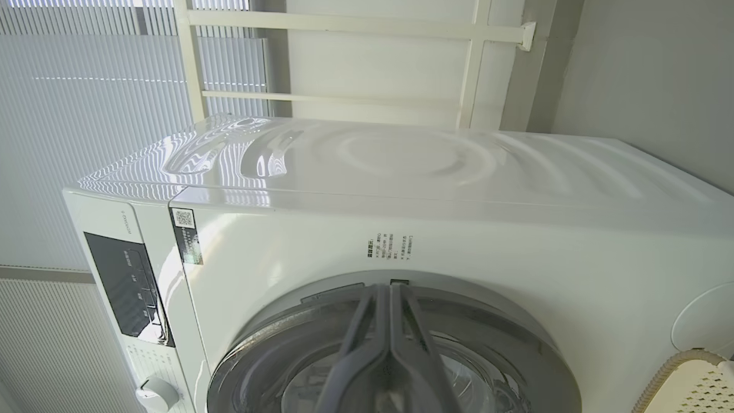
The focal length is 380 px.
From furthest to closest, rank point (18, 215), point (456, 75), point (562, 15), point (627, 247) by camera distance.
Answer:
1. point (18, 215)
2. point (456, 75)
3. point (562, 15)
4. point (627, 247)

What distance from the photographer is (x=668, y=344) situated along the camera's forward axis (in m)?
0.416

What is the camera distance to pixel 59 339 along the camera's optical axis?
5.146 feet

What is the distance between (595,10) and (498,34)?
0.229 meters

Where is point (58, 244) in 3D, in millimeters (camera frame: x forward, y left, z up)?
(1379, 1142, -139)

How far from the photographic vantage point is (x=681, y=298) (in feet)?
1.270

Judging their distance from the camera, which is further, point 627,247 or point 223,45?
point 223,45

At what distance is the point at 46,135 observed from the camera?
121.8cm

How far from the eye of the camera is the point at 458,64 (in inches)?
40.48

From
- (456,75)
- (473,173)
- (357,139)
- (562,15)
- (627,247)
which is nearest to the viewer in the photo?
(627,247)

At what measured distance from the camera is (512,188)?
16.79 inches

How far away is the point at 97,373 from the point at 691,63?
225.1 centimetres

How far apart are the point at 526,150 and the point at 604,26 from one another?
0.447 meters

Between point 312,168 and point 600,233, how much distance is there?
0.324m

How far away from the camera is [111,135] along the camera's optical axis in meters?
1.207

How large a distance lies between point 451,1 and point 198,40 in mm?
669

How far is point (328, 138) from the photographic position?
581mm

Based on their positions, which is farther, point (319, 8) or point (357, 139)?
point (319, 8)

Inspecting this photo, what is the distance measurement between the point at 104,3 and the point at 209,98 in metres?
0.387

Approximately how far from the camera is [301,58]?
1.040m

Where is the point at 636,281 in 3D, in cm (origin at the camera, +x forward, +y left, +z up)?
(37.9, -28.4, -7.8)

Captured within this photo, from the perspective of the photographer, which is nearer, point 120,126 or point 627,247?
point 627,247

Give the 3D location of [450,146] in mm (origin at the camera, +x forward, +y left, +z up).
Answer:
(563, -124, 88)
